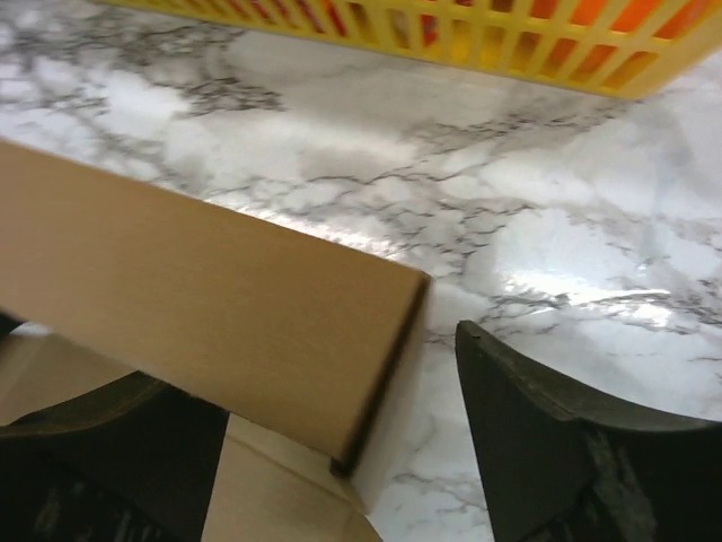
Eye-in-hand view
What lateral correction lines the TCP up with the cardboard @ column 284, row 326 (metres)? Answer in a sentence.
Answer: Centering the tool tip on the cardboard @ column 284, row 326 calls for a sideways translation of 0.011 metres left.
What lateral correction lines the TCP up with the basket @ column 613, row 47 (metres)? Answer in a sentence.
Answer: Centering the tool tip on the basket @ column 613, row 47 calls for a sideways translation of 0.105 metres right.
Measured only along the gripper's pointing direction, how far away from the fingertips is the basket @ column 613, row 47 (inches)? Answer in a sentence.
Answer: The forward offset of the basket @ column 613, row 47 from the gripper's fingertips along the gripper's pointing direction is 3.8 inches.
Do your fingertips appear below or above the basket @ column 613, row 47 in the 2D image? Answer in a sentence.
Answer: In the 2D image, the fingertips are below the basket @ column 613, row 47.
